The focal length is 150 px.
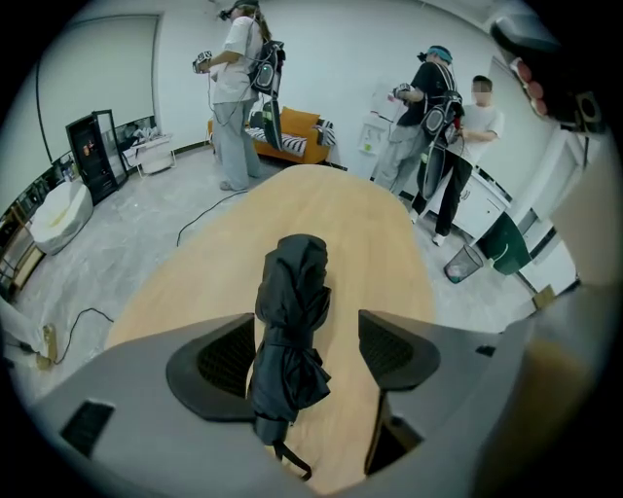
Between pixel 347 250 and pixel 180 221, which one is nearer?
pixel 347 250

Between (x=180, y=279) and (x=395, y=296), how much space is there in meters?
0.34

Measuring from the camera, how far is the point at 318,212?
34.1 cm

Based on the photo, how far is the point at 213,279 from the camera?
0.18m

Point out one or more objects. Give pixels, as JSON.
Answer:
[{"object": "orange sofa", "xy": [292, 136]}, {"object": "umbrella", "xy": [290, 331]}]

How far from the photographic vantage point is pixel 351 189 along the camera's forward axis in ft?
1.60

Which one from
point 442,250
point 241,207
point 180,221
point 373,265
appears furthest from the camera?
point 442,250

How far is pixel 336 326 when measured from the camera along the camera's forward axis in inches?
6.82

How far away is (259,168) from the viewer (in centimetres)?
131.1

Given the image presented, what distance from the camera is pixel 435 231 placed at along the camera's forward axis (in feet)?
3.97

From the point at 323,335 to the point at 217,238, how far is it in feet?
0.75

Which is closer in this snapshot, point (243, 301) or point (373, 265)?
point (243, 301)

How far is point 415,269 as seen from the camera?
0.27 m

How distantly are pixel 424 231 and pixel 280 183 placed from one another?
1.53 meters

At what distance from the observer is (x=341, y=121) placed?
56.54 inches

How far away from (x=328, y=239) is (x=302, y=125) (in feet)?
6.18

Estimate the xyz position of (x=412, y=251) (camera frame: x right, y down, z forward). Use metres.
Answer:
(0.244, 0.013, 0.311)

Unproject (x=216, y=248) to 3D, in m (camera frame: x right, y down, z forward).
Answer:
(-0.156, 0.004, 0.219)
